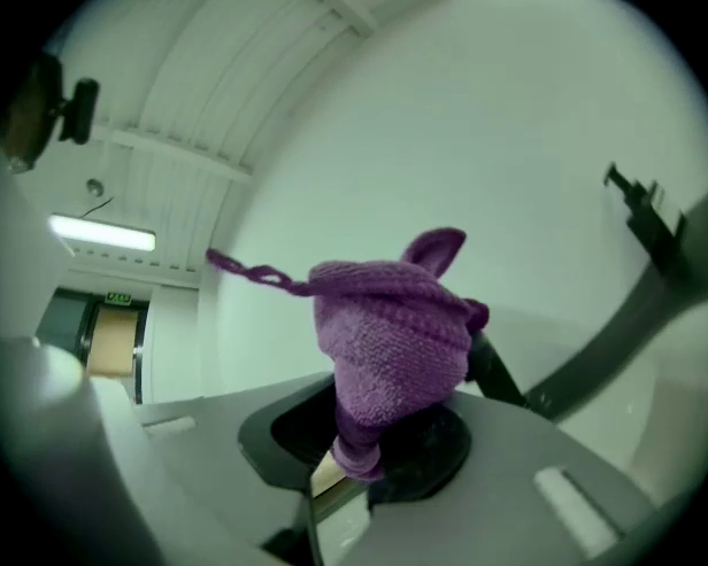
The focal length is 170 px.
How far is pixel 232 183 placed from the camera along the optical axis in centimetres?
152.0

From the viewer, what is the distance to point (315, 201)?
23.46 inches

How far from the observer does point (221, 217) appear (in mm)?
1679

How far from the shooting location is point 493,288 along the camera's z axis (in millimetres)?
227

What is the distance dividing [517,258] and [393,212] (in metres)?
0.264

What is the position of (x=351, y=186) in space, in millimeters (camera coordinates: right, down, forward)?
(-10, -290, 482)

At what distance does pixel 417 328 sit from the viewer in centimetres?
6.4

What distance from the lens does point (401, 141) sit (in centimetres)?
38.3

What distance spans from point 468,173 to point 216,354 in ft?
7.195

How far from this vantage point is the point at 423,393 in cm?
6.1

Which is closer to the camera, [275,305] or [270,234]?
[275,305]

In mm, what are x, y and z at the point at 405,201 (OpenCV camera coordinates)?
(113, -183, 357)

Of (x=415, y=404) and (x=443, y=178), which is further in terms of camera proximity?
(x=443, y=178)

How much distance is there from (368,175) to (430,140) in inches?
7.39

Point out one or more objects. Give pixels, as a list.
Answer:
- cloth (393, 330)

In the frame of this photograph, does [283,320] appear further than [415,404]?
Yes

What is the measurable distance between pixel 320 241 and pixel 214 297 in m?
2.007

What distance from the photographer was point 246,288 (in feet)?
3.139
